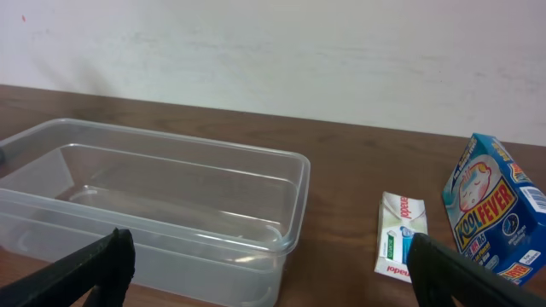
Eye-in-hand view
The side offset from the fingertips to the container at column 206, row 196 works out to 82 millimetres to the left.
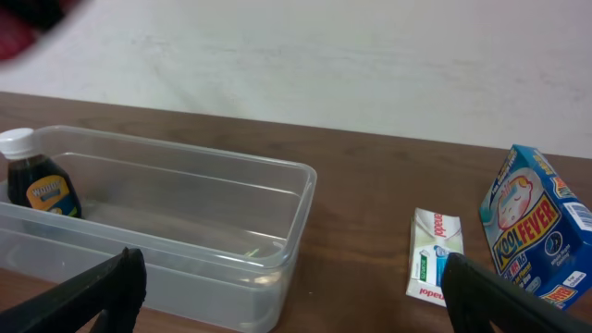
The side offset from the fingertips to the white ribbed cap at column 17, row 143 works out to 261 millimetres to the left.
